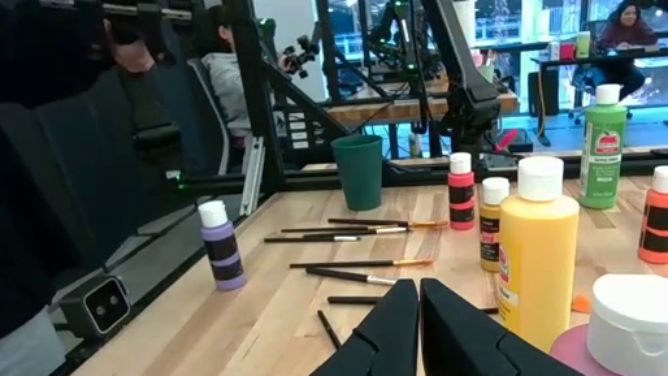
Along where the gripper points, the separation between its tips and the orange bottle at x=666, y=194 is 31 centimetres.
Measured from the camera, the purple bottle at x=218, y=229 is 46 centimetres away.
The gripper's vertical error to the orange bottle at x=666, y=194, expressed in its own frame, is 6 centimetres down.
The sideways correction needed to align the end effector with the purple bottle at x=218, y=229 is 19 centimetres left.
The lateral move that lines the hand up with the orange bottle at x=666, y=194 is 27 centimetres right.
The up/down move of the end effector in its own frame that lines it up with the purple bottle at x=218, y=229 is 10 centimetres down.
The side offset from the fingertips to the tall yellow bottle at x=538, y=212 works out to 8 centimetres right.
